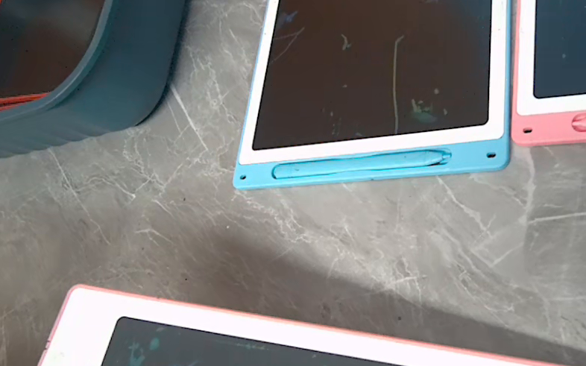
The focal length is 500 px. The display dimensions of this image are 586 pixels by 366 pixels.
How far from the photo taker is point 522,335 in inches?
8.84

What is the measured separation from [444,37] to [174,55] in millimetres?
246

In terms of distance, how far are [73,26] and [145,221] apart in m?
0.220

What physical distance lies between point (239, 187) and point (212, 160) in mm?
40

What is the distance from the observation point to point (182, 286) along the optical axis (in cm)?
36.8

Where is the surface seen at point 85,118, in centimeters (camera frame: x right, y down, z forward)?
(-14.3, -4.3, 42.2)

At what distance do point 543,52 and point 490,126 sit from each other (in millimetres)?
51

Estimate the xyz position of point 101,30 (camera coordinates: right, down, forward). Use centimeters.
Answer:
(-12.0, -9.5, 38.4)

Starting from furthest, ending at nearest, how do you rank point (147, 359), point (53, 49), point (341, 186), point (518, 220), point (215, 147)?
point (53, 49)
point (215, 147)
point (341, 186)
point (147, 359)
point (518, 220)

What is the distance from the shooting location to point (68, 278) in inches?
17.29

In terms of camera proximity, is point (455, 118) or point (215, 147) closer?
point (455, 118)

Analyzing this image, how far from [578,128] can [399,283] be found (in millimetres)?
125

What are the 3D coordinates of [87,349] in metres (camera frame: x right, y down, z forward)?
(-0.098, 0.079, 0.288)

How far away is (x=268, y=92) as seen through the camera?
0.380 meters

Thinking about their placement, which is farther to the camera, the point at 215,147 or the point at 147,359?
the point at 215,147

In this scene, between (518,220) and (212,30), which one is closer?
(518,220)

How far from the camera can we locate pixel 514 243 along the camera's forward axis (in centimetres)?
24.1

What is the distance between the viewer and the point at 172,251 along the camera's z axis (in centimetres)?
38.5

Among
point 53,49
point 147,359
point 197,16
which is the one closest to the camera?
point 147,359

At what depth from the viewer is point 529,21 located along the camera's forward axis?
27.2 cm

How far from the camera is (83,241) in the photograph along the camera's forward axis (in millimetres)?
444

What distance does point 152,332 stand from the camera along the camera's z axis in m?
0.282

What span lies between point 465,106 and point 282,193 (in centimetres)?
13.3
